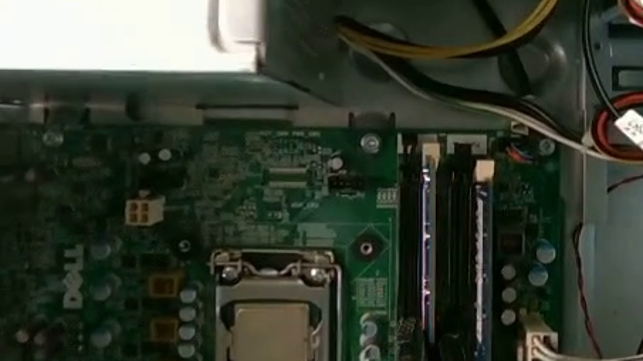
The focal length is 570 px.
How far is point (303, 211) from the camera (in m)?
0.23
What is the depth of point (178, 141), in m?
0.23
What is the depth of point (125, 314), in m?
0.23
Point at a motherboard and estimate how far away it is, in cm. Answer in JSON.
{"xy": [175, 272], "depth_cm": 22.9}
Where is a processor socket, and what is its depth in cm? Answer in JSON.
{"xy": [276, 296], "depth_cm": 22.6}
